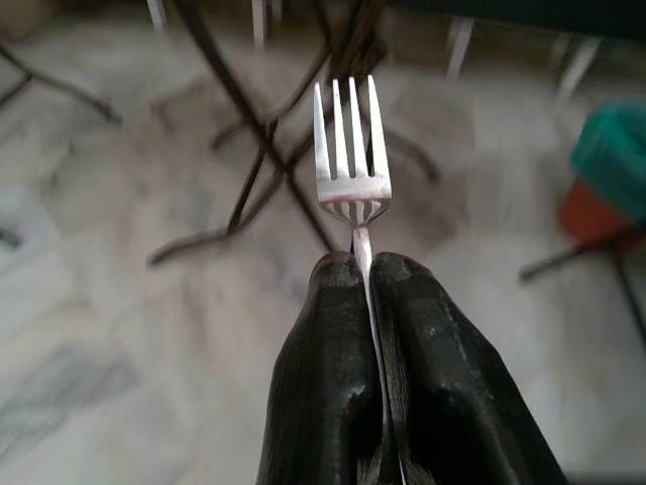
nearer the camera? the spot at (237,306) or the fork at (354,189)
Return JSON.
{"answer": "fork at (354,189)"}
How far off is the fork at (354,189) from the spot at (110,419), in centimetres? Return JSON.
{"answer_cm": 81.6}
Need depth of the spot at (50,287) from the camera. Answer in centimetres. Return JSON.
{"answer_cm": 87.4}
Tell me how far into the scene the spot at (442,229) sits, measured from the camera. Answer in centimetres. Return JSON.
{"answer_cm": 103.4}
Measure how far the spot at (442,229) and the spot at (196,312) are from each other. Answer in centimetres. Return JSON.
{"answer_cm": 62.3}
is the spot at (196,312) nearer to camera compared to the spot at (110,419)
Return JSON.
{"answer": false}
